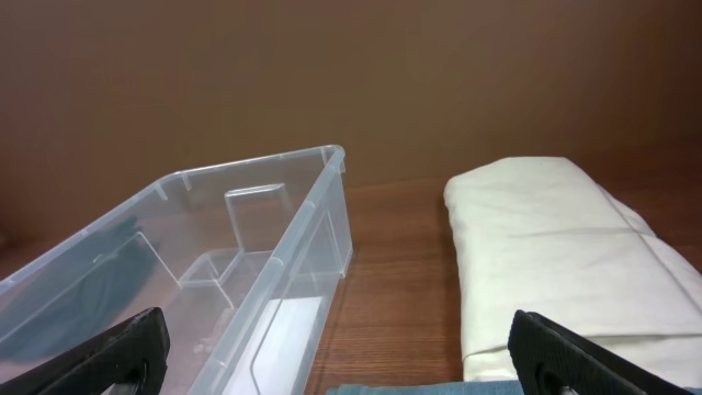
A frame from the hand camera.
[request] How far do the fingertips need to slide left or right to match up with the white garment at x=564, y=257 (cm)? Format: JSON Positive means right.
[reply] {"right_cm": 18.7}
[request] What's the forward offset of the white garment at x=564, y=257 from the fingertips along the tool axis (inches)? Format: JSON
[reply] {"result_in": 7.3}
